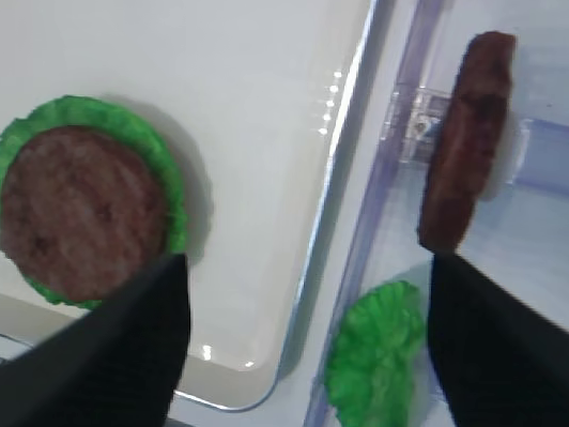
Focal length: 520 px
Input: How far am I from the brown meat patty at (85, 204), measured at the fingertips?
Output: approx. 184 millimetres
